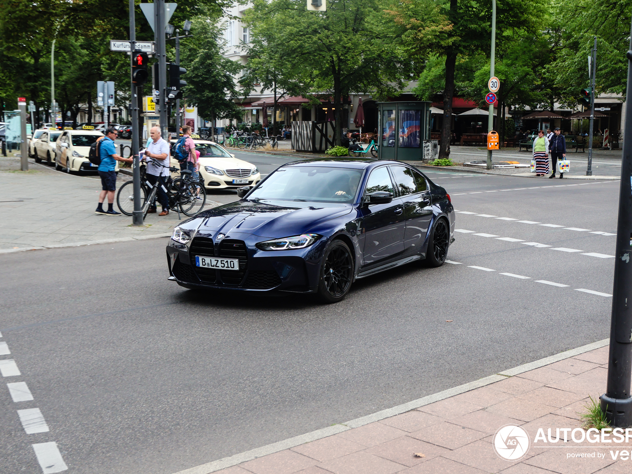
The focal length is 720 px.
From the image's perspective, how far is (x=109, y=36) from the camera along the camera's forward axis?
105 feet

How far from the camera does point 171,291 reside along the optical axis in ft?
26.8

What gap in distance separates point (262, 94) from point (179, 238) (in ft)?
232

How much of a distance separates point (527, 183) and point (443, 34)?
9.58m

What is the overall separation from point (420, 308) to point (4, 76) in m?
61.1

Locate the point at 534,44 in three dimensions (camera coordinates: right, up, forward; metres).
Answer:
(15.57, 13.68, 51.60)

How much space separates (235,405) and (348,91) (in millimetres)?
37456

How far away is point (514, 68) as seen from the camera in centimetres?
4972

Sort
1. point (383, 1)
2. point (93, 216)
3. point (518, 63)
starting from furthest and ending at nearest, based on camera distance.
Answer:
point (518, 63)
point (383, 1)
point (93, 216)

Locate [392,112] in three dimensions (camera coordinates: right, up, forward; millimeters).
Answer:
(3530, 5768, 33485)

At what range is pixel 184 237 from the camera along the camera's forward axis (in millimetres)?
7533

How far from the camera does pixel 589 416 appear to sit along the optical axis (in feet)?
13.8

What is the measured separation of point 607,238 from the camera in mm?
12421

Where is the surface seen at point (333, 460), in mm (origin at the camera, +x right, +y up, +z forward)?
(90, -1157, 3745)

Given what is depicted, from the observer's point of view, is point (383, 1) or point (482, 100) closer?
point (383, 1)

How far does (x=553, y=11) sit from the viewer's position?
47.3m

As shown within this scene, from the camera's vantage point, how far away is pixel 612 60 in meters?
41.0

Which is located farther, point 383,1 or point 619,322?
point 383,1

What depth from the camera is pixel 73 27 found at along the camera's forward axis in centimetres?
3050

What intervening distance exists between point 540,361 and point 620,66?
3954cm

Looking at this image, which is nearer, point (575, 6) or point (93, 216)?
point (93, 216)

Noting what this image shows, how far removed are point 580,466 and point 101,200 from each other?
1290 centimetres

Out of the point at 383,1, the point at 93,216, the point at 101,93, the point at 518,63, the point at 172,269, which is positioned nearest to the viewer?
the point at 172,269
